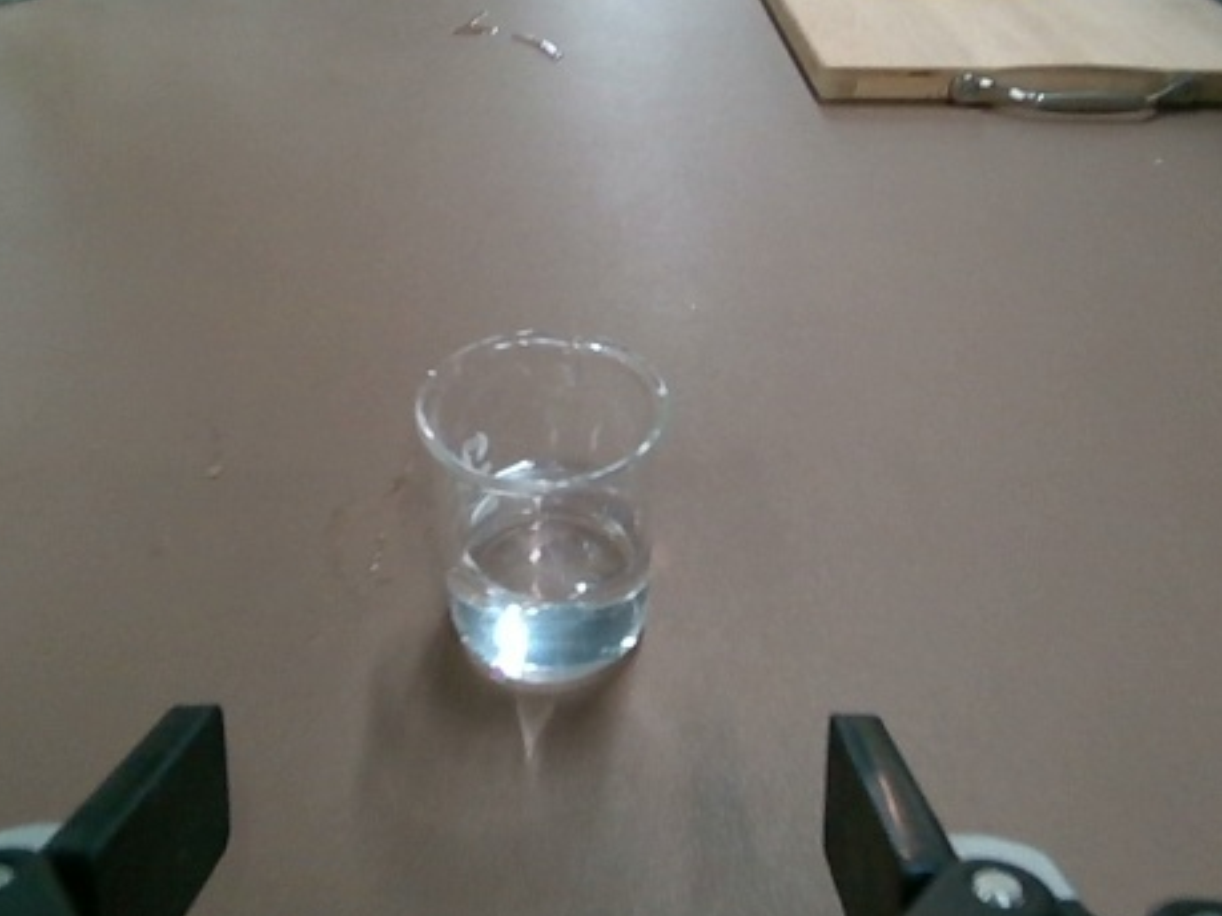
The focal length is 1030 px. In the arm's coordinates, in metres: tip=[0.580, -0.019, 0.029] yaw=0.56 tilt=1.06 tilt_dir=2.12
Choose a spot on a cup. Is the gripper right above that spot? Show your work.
Cup: pixel (539, 427)
Spot straight below the gripper: (543, 858)
Gap right in the image ≈ -0.004 m
Gap up in the image ≈ 0.122 m
Image right, in the arm's axes = (cos(yaw), sin(yaw)) = (cos(0.56), sin(0.56)) = (0.847, 0.531)
Image up, in the arm's axes = (-sin(yaw), cos(yaw)) = (-0.531, 0.847)
Move = gap right × image right + gap up × image up = -0.004 × (0.847, 0.531) + 0.122 × (-0.531, 0.847) = (-0.068, 0.101) m
Target = tip + move = (0.580, -0.019) + (-0.068, 0.101) = (0.512, 0.082) m
Length of the move = √((-0.068)² + 0.101²) = 0.122 m
Lined up (within 0.02 m)? 0.122 ≥ 0.02, so no
